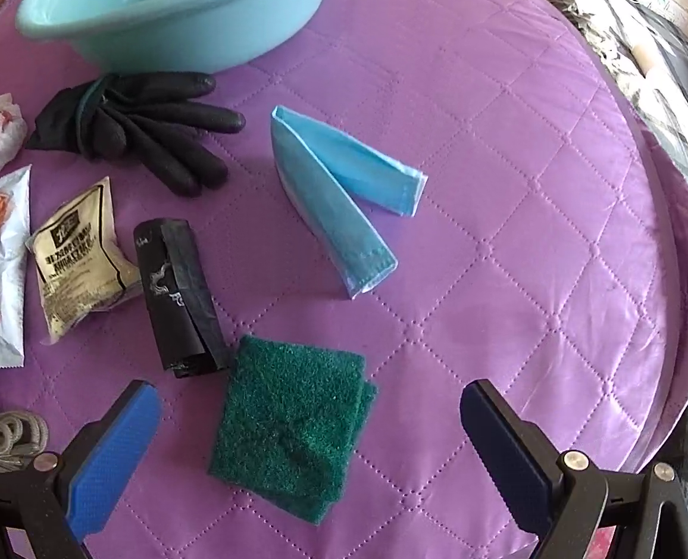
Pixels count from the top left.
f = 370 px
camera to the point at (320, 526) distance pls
15.2 centimetres

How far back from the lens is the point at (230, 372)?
15.7 centimetres

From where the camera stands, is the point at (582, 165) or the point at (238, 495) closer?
the point at (238, 495)

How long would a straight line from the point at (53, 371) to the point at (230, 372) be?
11.9 centimetres

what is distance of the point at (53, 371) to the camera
16.1 centimetres

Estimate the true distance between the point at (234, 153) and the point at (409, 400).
16.8 centimetres

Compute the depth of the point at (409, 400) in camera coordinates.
16.9 centimetres

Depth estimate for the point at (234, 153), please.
20.3 centimetres

